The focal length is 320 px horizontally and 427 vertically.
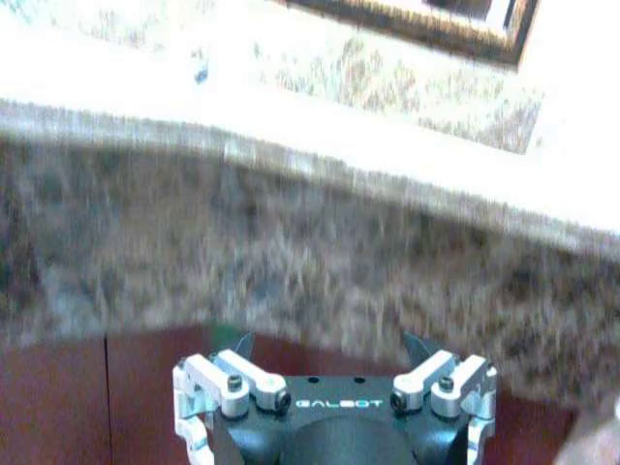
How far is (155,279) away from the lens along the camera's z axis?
376 millimetres

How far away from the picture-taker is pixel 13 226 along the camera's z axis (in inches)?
11.39

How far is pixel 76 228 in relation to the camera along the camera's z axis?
1.039ft

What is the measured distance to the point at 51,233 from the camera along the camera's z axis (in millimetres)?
309

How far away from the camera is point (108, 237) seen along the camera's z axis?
336 mm

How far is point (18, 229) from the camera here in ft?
0.963
